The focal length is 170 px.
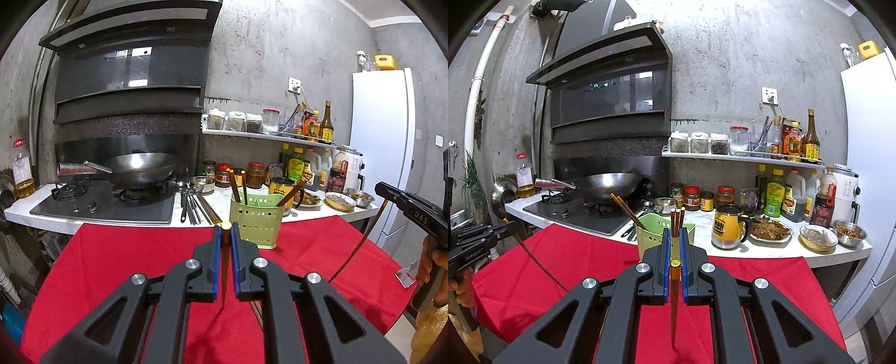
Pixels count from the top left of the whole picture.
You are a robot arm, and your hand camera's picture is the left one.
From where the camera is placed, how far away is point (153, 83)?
654 millimetres

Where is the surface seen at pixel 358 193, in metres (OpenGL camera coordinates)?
(0.824, -0.029, -0.817)

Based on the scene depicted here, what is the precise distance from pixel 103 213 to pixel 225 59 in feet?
2.950

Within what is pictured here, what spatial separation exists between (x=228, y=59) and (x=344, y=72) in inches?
36.11

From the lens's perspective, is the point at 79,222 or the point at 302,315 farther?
the point at 79,222

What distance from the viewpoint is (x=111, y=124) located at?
716 millimetres

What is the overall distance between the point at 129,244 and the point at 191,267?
415 millimetres

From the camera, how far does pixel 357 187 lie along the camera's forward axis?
2.901ft

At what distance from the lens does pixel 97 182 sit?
762 mm

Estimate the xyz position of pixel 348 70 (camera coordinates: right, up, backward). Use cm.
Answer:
(96.0, 90.8, -82.3)

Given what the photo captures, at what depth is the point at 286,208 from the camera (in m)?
0.607

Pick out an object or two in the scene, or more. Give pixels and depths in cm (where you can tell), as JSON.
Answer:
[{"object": "fridge", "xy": [383, 145]}, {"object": "light green perforated utensil holder", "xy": [256, 223], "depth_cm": 41.9}, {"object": "brown chopstick", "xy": [224, 269]}, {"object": "ladle", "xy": [184, 213], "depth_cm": 60.0}, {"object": "wok", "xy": [140, 169]}, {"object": "white counter", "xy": [196, 221], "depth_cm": 55.2}]

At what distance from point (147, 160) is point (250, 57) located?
77.0 cm

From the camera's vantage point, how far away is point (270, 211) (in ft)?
1.329

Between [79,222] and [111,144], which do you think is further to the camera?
[111,144]

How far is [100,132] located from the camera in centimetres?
71.3

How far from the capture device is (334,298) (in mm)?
46

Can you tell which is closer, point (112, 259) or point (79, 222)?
point (112, 259)
